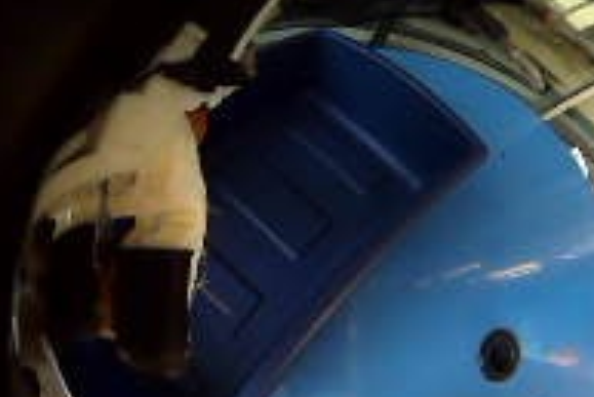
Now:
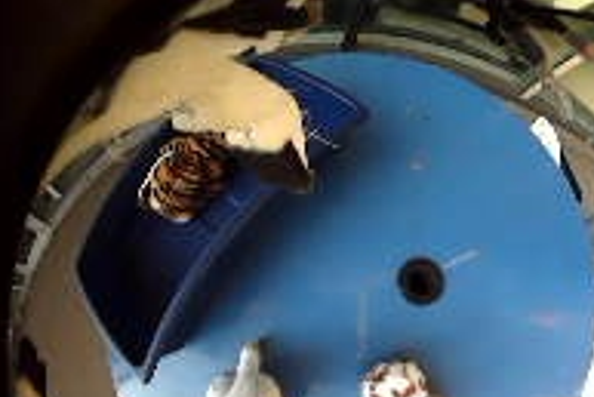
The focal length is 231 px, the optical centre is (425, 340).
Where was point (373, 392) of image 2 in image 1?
out of view
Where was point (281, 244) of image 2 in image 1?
[348, 312]
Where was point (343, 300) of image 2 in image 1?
[422, 382]
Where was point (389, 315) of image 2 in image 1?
[467, 395]
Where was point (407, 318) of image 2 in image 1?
[485, 393]
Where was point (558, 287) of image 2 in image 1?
out of view
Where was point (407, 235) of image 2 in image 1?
[488, 302]
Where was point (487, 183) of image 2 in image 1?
[554, 238]
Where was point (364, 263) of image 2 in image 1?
[446, 337]
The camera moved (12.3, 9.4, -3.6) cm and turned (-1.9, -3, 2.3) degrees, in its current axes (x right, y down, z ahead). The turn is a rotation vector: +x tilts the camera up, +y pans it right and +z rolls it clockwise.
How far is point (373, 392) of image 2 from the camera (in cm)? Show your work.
Match in image 1: out of view, so can't triangulate
Estimated depth ≈ 25.7 cm
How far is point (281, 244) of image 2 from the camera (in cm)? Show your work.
Match in image 1: (348, 312)
Lens distortion: too large to triangulate
Estimated depth ≈ 26.0 cm
